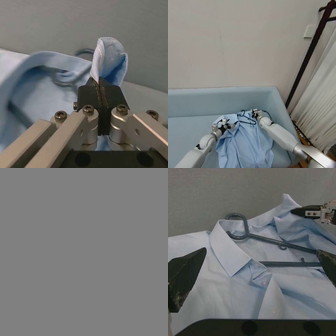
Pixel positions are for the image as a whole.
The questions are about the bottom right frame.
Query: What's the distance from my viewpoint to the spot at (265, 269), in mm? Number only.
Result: 217
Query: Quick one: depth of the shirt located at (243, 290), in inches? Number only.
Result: 8.2
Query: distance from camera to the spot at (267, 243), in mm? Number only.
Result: 325
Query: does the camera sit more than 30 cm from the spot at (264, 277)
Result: No.
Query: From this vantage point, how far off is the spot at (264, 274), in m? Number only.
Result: 0.214
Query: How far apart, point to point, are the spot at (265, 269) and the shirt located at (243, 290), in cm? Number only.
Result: 5.0
